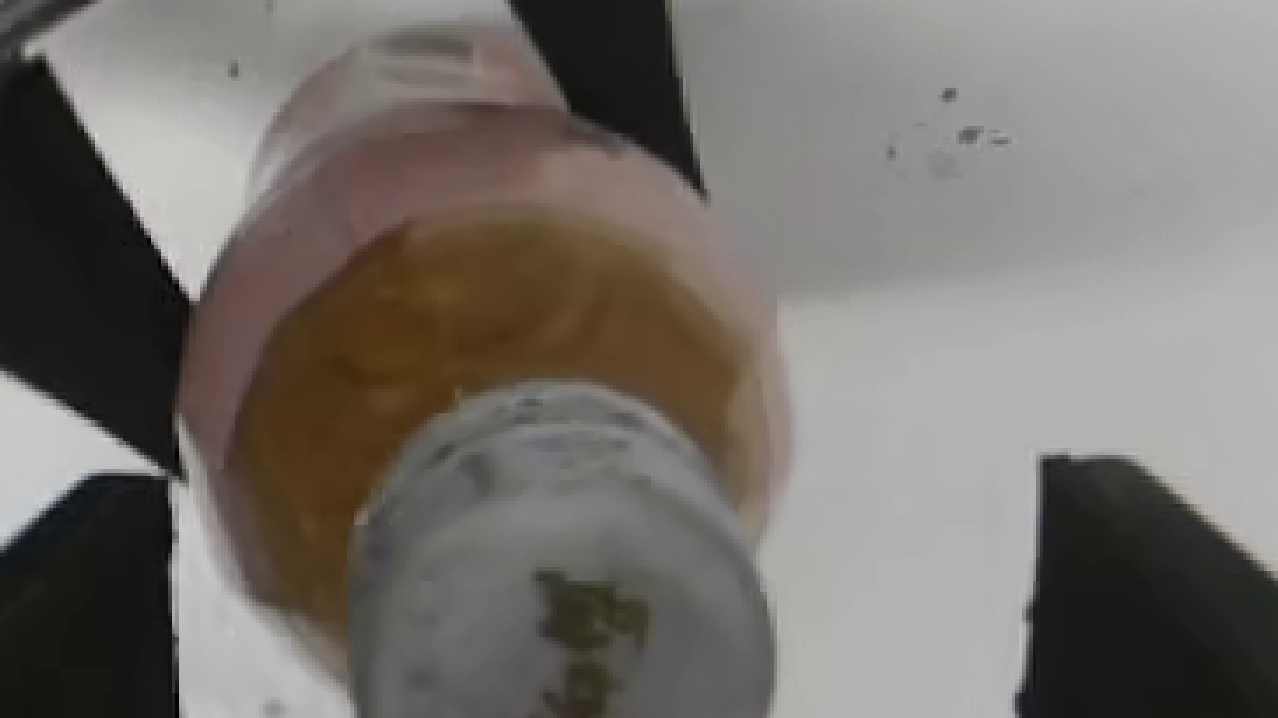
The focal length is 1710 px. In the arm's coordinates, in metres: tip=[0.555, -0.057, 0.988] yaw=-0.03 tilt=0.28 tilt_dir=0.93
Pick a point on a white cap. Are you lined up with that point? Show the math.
White cap: pixel (561, 656)
Where the gripper would land: (619, 595)
Gap right in the picture ≈ -0.004 m
Gap up in the picture ≈ -0.004 m
Picture right, in the arm's axes = (cos(yaw), sin(yaw)) = (cos(-0.03), sin(-0.03)) = (1.000, -0.030)
Picture up, in the arm's axes = (-sin(yaw), cos(yaw)) = (0.030, 1.000)
Move = gap right × picture right + gap up × picture up = -0.004 × (1.000, -0.030) + (-0.004) × (0.030, 1.000) = (-0.004, -0.004) m
Target = tip + move = (0.555, -0.057) + (-0.004, -0.004) = (0.551, -0.061) m
Distance to move = √((-0.004)² + (-0.004)²) = 0.006 m
Lined up (within 0.02 m)? 0.006 < 0.02, so yes
